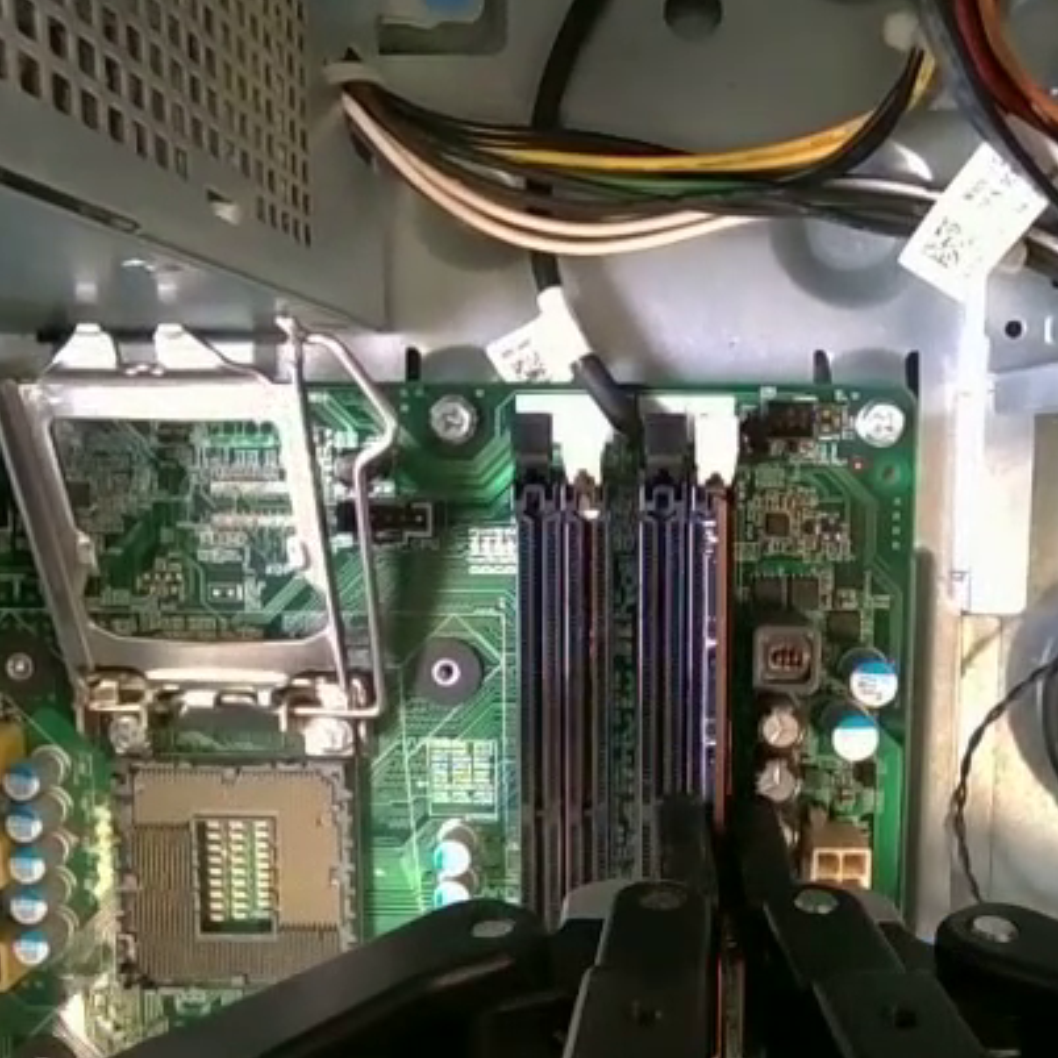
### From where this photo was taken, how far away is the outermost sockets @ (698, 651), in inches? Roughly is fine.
The camera is 6 inches from the outermost sockets @ (698, 651).

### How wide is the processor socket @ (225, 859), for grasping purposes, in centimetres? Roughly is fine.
Approximately 4 centimetres.

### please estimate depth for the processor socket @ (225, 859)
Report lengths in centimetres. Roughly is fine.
Estimated at 18 centimetres.

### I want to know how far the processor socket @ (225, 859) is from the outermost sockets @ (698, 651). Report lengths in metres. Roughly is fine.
Close to 0.09 metres.

